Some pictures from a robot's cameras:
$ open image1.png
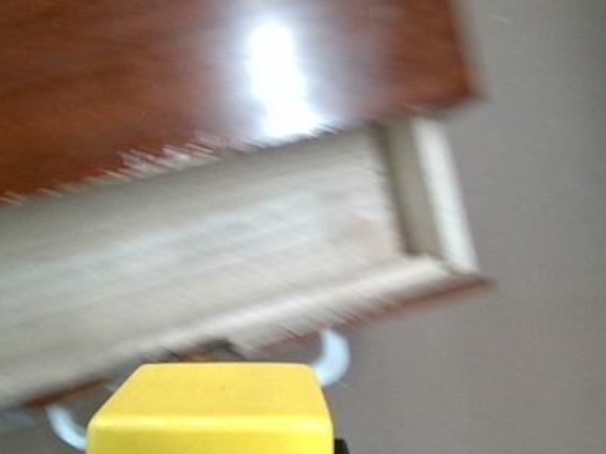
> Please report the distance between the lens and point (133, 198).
34.2 centimeters
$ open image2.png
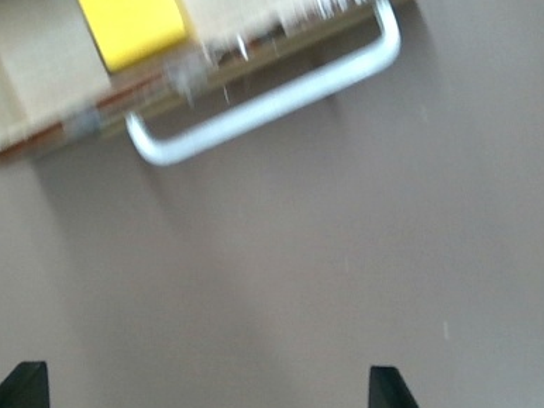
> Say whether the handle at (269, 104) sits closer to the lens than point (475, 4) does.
Yes
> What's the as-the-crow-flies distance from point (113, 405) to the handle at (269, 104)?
34.5 centimeters
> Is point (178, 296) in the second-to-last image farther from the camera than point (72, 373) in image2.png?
No
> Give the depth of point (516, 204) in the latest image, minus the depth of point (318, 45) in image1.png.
18.6 centimeters
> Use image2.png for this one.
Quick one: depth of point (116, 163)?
47.5 centimeters
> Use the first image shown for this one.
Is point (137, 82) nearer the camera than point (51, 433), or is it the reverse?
Point (137, 82)
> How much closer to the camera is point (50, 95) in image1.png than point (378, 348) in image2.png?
23.3 centimeters
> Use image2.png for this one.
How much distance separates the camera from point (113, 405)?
50.6 centimeters
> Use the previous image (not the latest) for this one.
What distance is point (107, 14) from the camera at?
26.2 centimeters
